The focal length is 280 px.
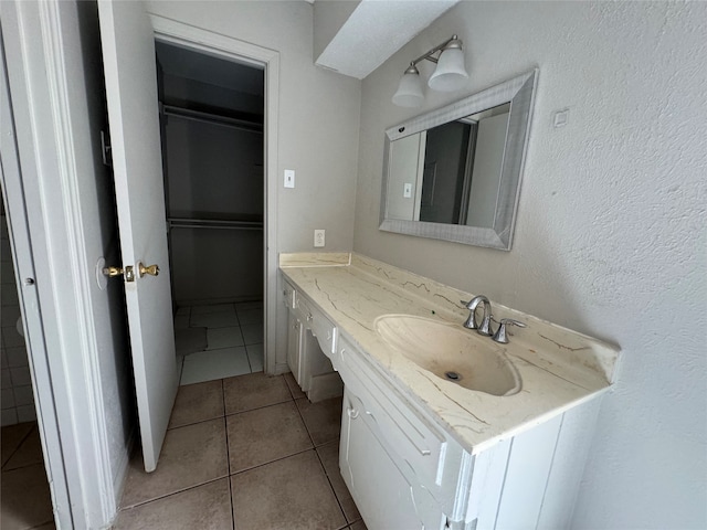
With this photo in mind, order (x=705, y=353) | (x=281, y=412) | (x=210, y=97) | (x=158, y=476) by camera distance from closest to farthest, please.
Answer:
1. (x=705, y=353)
2. (x=158, y=476)
3. (x=281, y=412)
4. (x=210, y=97)

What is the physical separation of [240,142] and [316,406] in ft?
8.84

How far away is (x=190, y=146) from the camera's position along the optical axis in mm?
2773

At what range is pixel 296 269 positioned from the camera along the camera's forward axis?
1.71 meters

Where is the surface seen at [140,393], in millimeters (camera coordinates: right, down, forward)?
(-796, 482, 1047)

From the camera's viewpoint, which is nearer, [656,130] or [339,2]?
[656,130]

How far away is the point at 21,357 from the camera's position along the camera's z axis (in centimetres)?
126

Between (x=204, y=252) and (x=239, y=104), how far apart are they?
157 centimetres

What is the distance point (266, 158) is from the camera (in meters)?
1.64

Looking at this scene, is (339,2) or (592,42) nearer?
(592,42)

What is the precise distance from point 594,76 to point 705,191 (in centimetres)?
39

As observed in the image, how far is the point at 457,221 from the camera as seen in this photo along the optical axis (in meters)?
1.13

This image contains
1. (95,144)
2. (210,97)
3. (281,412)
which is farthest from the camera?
(210,97)

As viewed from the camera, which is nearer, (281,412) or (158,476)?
(158,476)

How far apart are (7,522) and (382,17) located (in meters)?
2.30

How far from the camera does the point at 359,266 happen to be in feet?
5.96

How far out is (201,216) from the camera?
294 centimetres

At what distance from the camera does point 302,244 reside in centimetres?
179

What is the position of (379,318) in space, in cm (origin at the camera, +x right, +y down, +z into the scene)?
(9, 20, 102)

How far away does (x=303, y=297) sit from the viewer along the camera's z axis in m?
1.37

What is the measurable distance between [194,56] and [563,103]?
8.01ft

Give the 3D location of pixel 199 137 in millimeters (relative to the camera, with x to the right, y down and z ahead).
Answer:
(-1536, -1272, 2787)

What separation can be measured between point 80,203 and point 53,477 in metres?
0.86
